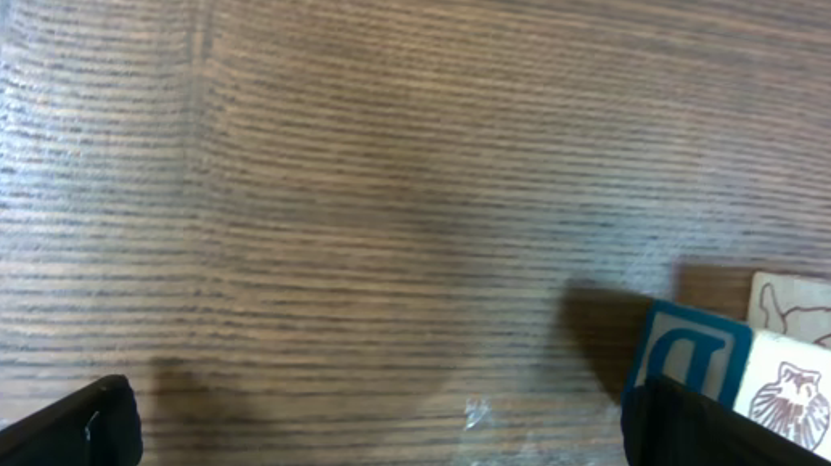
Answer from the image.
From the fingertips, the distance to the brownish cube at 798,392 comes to 8.5 cm.
